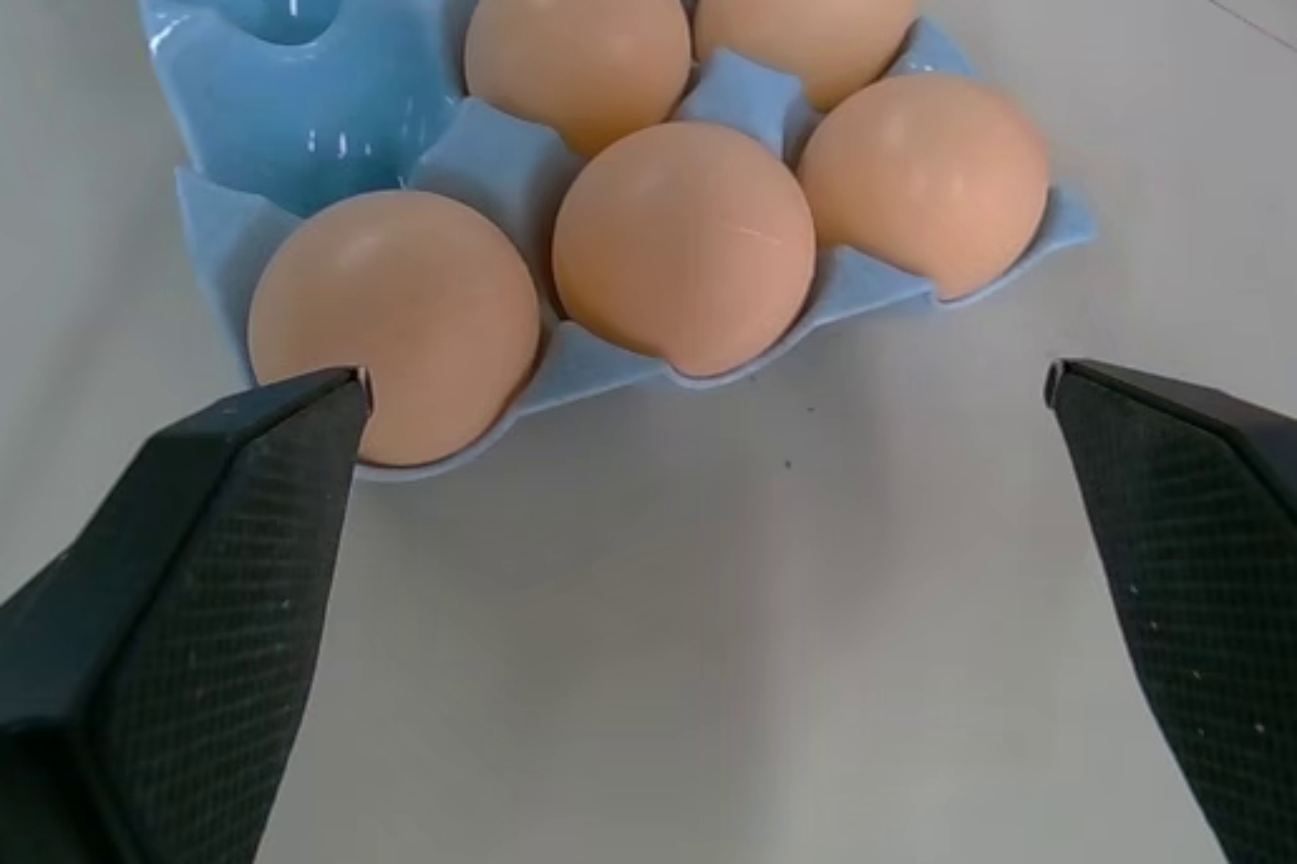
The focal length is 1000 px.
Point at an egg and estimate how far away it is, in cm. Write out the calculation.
Pixel: (396, 285)
Edges: (290, 237), (507, 402)
Apparent size = √((507 − 290)² + (402 − 237)²) = 273 px
Real size ≈ 3.7 cm
Depth = focal length × real size / apparent size = 1000 × 3.7 / 273 = 13.6 cm
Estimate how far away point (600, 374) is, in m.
0.14
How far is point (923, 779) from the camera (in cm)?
13.3
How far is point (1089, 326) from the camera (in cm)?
18.8
